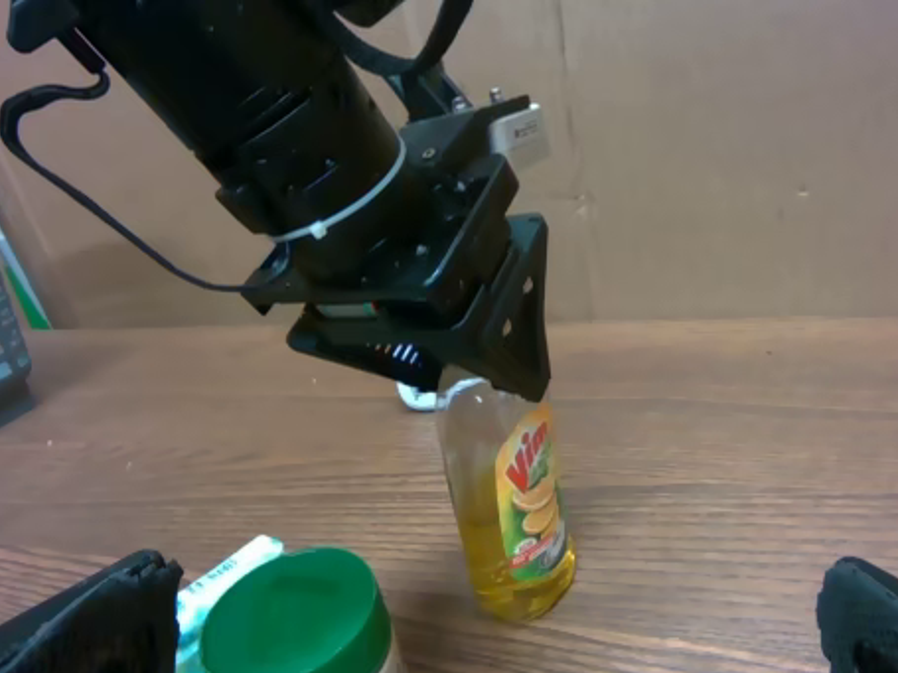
Query: By how much, and which way, is the lid off to the side of the gripper? In centimeters, please. A rough figure will do.
Result: 8 to the left
Query: Camera-to-lid range? In centimeters, please. A rough figure will do. Digits only.
Result: 23
Query: Find the gripper-frame vertical offset from the pointing axis to the lid. In centimeters, please. A rough figure will do.
Result: 11 down
